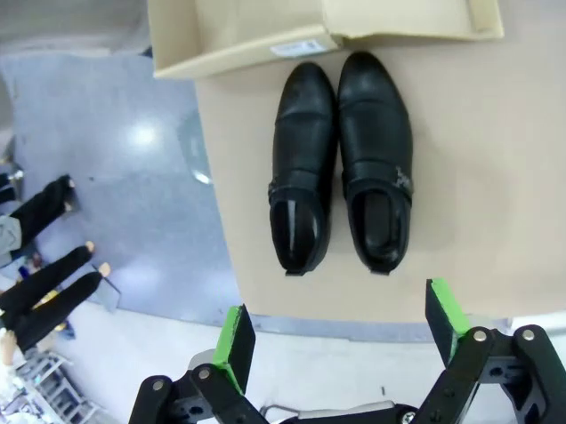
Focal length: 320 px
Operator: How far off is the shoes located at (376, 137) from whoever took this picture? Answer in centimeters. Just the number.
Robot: 35.2
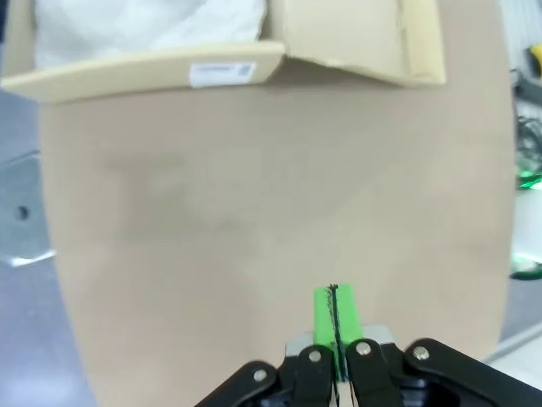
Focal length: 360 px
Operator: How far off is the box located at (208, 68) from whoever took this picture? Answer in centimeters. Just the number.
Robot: 25.9
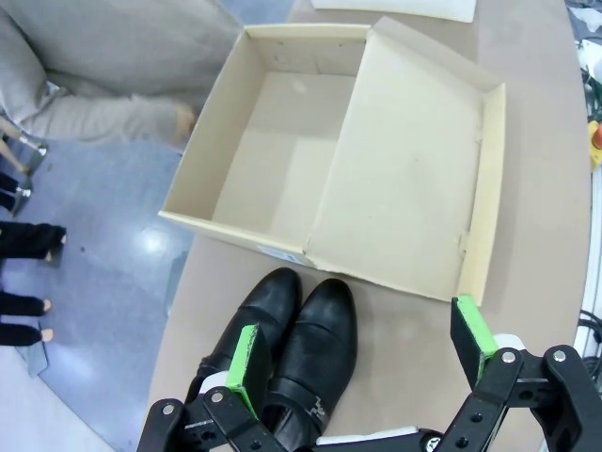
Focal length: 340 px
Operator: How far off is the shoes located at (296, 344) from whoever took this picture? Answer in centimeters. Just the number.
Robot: 40.1
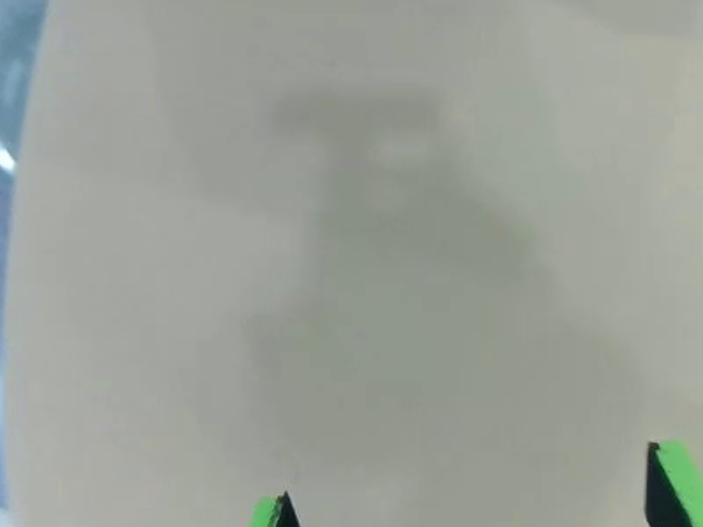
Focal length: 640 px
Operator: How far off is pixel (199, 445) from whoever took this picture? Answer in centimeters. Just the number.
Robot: 36.3
